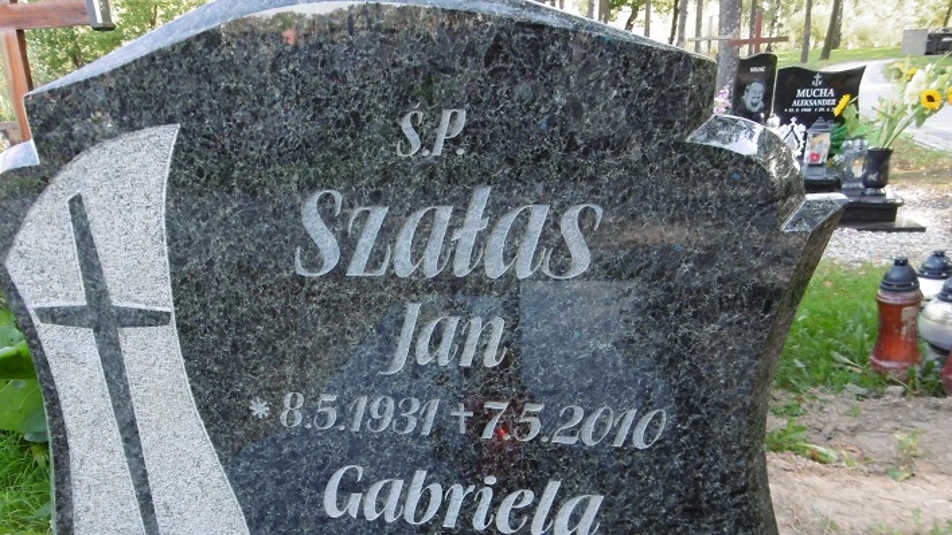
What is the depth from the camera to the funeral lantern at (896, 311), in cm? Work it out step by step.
Opposite edges: (905, 257), (893, 378)
Real size across the view ≈ 32.6 cm
Apparent size = √((905 - 893)² + (378 - 257)²) = 122 px
Focal length ≈ 750 px
Depth = focal length × real size / apparent size = 750 × 32.6 / 122 = 200.4 cm
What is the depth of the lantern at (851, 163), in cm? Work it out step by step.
Opposite edges: (855, 138), (849, 196)
Real size across the view ≈ 38.0 cm
Apparent size = √((855 - 849)² + (196 - 138)²) = 58 px
Depth = focal length × real size / apparent size = 750 × 38.0 / 58 = 491.4 cm
